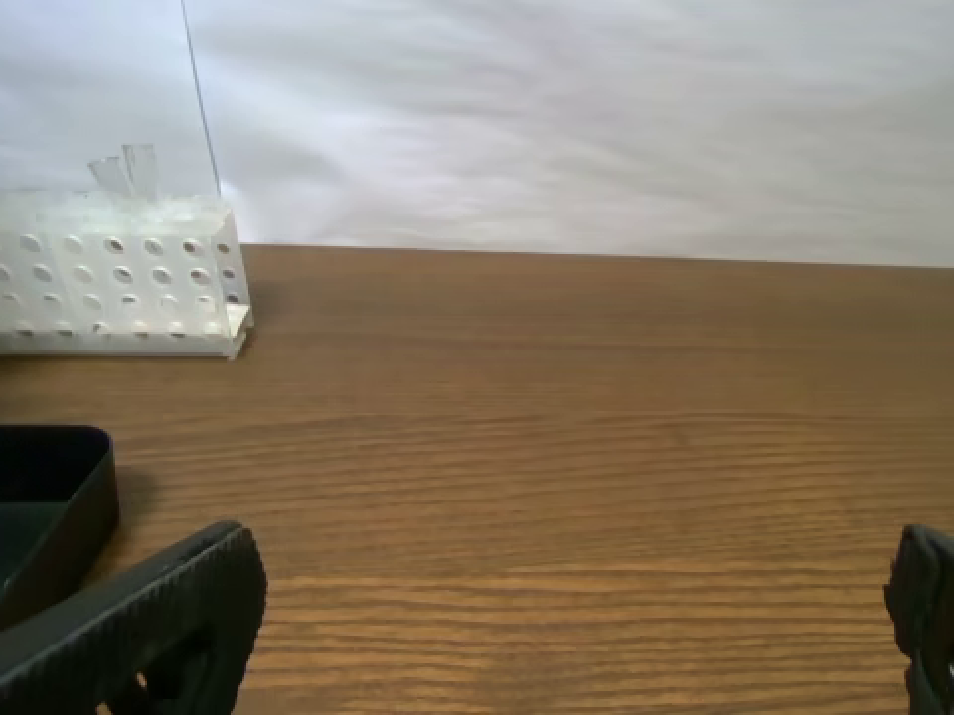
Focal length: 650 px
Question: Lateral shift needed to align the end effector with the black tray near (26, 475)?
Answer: Left 0.26 m

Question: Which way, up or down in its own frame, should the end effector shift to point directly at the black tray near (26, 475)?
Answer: Down

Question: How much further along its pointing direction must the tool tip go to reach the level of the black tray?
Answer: Approximately 0.17 m

